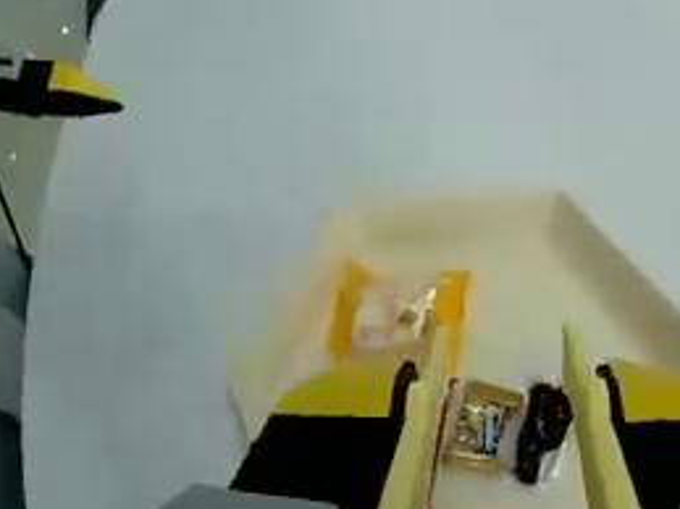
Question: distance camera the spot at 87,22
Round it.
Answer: 120 centimetres

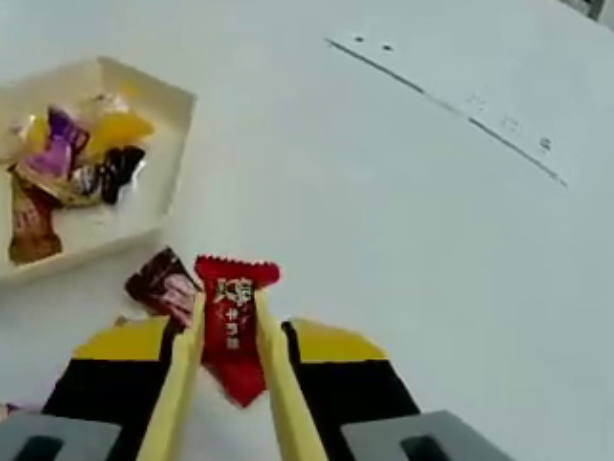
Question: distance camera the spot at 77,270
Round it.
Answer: 22 centimetres

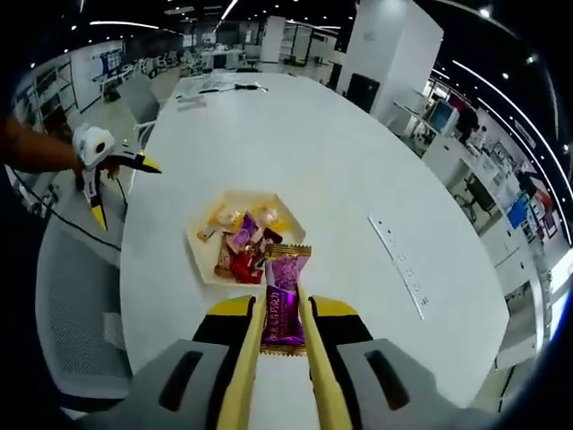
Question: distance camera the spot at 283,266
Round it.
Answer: 14 centimetres

